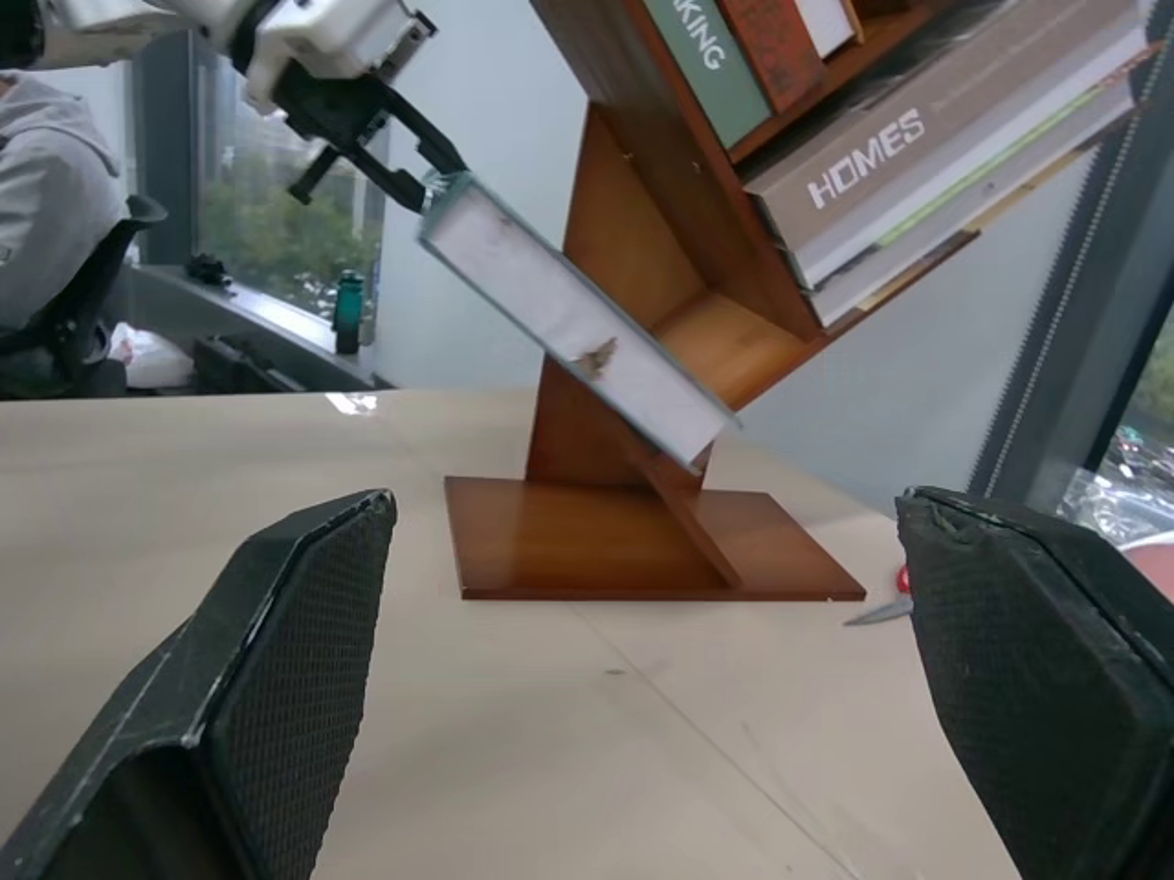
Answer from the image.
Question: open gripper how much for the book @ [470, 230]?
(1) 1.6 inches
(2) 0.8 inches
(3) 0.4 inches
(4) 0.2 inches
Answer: 1

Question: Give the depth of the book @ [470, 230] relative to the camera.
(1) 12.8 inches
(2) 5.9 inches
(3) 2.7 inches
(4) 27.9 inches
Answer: 1

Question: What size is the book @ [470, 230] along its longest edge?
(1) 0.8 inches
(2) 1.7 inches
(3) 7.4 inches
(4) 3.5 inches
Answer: 3

